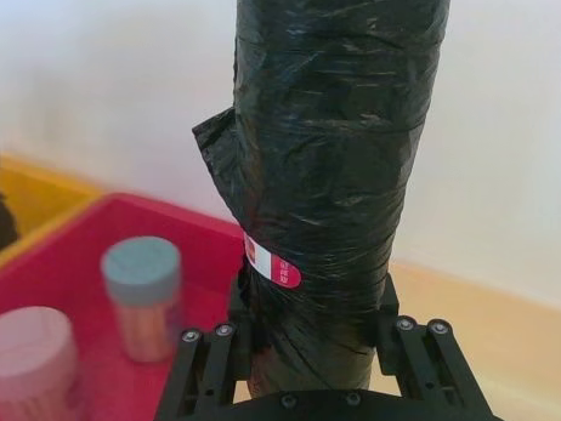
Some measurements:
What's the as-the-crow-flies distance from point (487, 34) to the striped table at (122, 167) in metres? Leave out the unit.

not in view

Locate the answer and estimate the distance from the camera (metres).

not visible

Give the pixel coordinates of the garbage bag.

(339, 125)

